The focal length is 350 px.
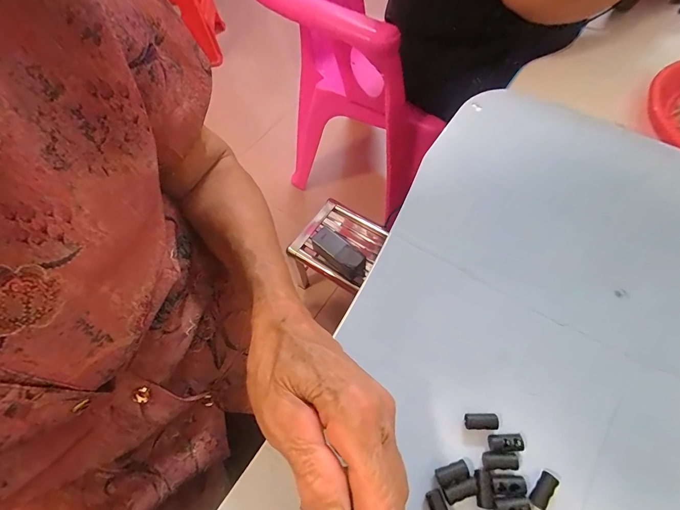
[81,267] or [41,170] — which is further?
[81,267]

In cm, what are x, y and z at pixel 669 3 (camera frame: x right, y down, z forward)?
(45.2, -34.5, 47.4)

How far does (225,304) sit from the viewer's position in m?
0.346

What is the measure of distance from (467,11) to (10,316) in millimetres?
661

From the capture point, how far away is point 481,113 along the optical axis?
32.4 centimetres

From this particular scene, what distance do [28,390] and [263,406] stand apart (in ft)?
0.393

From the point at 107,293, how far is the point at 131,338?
34 millimetres

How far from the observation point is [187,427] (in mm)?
320

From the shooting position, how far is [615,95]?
1.759 ft

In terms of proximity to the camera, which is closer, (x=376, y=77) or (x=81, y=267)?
(x=81, y=267)

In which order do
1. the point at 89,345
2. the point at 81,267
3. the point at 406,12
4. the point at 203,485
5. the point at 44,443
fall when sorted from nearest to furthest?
the point at 81,267
the point at 89,345
the point at 44,443
the point at 203,485
the point at 406,12

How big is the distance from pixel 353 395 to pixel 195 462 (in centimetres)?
22.2

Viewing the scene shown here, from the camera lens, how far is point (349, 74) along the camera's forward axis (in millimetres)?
745

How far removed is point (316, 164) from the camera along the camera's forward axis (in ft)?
4.129

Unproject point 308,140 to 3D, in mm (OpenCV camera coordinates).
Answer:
(-100, -357, 1078)

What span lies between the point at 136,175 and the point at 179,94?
9.6 centimetres

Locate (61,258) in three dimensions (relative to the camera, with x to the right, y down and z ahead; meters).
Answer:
(-0.130, 0.002, 0.162)

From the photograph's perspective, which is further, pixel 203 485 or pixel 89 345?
pixel 203 485

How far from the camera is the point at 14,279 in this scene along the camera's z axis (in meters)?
0.152

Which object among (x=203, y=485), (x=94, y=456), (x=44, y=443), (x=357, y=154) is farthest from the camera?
(x=357, y=154)

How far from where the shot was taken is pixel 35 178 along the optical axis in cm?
14.6

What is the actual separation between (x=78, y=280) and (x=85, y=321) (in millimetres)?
26

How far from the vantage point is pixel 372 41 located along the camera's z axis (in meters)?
0.567
